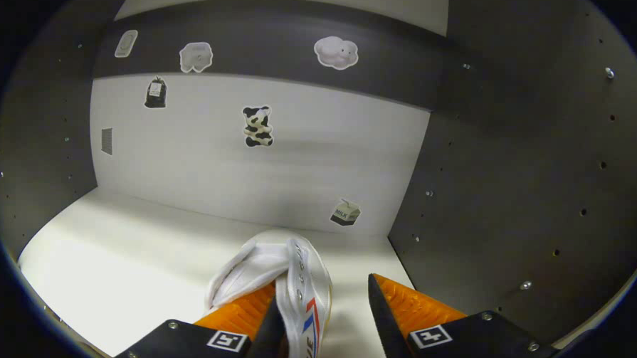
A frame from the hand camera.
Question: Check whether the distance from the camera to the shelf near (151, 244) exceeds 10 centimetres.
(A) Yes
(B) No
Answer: A

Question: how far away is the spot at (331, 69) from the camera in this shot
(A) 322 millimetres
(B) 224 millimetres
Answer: B

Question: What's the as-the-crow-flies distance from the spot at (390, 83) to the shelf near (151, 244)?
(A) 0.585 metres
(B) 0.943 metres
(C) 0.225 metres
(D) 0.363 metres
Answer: D

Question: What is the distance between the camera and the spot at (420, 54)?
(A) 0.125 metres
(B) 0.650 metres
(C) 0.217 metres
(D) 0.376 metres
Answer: C

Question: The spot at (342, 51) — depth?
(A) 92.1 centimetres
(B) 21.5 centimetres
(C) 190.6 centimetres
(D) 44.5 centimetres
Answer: B

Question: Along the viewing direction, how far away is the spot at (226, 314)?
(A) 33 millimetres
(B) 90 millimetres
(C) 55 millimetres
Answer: B

